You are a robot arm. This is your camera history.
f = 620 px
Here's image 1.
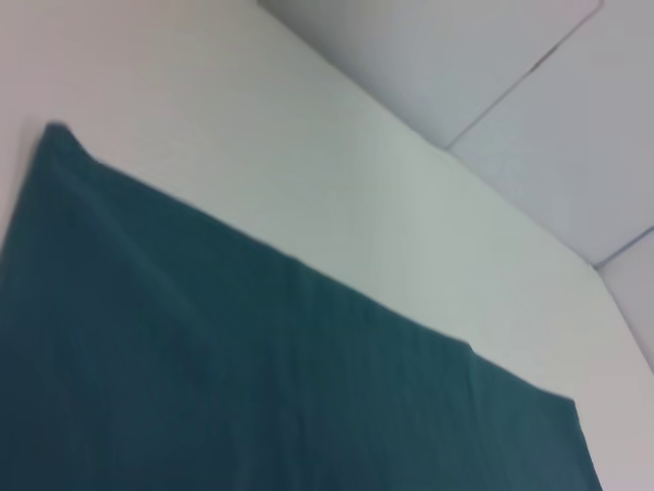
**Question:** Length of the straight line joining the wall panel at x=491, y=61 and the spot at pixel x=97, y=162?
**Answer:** Estimated: 0.581m.

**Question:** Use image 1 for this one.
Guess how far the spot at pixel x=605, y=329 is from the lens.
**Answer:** Approximately 0.861m.

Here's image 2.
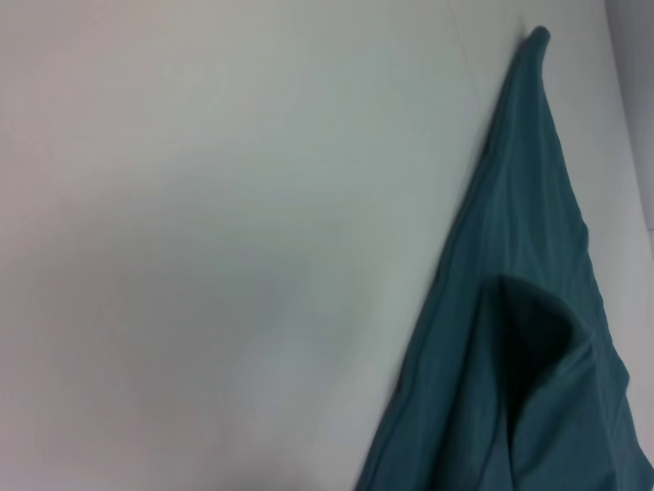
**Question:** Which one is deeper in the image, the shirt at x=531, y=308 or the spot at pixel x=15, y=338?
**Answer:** The shirt at x=531, y=308 sits farther back.

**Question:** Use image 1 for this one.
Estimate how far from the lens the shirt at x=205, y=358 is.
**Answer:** Roughly 0.333m.

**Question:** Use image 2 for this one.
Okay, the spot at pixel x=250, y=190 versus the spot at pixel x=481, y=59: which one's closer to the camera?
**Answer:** Closer: the spot at pixel x=250, y=190

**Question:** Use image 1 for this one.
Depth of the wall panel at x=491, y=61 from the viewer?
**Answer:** 0.794m.

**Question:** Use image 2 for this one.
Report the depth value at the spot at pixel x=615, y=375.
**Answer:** The spot at pixel x=615, y=375 sits about 0.596m away.

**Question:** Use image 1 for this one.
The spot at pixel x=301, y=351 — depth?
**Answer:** The depth is 0.391m.

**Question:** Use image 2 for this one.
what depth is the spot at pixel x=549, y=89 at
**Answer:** The camera is 0.486m from the spot at pixel x=549, y=89.

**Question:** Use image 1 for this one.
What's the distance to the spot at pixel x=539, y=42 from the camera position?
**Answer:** About 0.781m.

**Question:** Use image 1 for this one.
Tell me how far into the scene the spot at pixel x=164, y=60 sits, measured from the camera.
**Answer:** 0.501m, roughly.

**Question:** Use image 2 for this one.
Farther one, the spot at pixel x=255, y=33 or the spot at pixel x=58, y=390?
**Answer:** The spot at pixel x=255, y=33, by depth.

